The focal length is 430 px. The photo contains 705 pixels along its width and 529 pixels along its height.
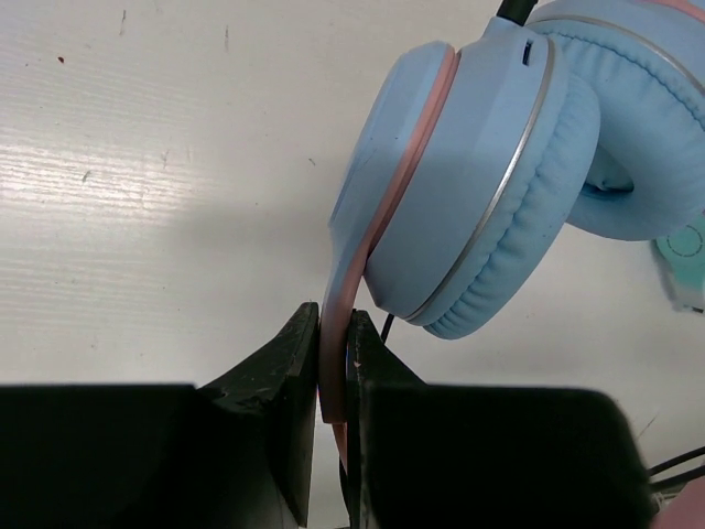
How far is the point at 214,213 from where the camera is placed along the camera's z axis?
308 millimetres

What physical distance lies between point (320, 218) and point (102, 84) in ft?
0.55

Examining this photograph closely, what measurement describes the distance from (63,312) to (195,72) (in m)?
0.18

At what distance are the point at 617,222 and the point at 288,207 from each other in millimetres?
225

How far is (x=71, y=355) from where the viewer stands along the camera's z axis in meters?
0.29

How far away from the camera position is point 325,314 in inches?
4.79

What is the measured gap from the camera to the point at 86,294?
0.28m

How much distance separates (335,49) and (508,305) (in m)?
0.27

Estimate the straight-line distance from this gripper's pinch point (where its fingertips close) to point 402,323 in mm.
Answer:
227

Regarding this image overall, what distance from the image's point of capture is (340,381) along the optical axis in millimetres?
124

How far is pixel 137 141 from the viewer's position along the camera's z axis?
286 mm

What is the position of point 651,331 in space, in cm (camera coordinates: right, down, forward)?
(33.4, 7.0, 47.8)

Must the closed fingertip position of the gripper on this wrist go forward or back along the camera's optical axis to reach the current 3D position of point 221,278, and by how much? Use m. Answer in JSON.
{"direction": "forward", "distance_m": 0.165}

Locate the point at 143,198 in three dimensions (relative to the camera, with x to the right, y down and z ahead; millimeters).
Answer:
(-141, -47, 291)

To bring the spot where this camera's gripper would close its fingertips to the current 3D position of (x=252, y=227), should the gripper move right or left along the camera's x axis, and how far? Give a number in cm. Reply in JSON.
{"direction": "left", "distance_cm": 6.7}

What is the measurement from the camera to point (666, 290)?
0.48 meters

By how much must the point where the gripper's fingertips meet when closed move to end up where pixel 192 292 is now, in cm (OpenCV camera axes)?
(-10.8, 0.1, 15.9)

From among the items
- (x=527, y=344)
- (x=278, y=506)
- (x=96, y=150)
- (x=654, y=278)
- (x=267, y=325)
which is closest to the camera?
(x=278, y=506)

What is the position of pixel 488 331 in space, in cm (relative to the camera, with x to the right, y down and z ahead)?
(12.6, 5.8, 40.1)

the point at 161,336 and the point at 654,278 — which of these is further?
the point at 654,278

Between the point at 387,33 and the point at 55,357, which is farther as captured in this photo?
the point at 387,33

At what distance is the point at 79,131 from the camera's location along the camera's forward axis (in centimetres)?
27.4

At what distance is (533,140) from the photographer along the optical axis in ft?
0.30

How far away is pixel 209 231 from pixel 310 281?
83mm

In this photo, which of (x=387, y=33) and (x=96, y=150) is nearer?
(x=96, y=150)

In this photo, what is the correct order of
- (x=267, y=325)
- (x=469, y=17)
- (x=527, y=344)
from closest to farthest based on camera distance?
(x=267, y=325) < (x=469, y=17) < (x=527, y=344)

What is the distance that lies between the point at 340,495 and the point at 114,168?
1.016 ft
